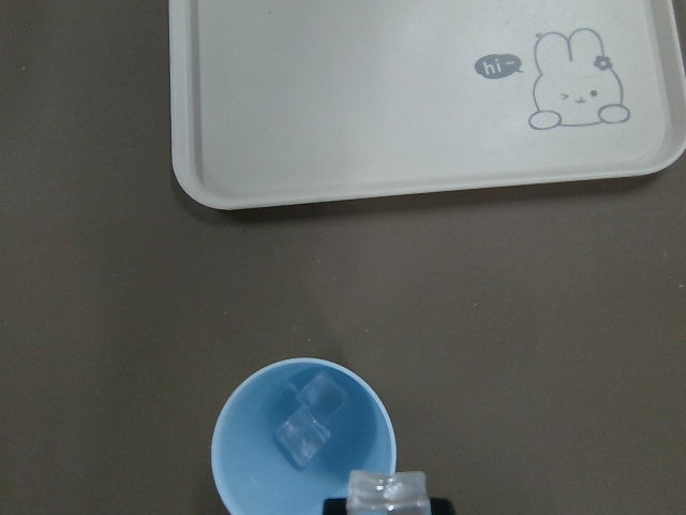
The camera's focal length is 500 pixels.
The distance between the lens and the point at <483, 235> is 29.4 cm.
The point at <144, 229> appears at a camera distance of 30.8 cm.
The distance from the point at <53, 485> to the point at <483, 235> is 29.4 cm.
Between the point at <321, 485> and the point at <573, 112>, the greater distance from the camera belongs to the point at <573, 112>.
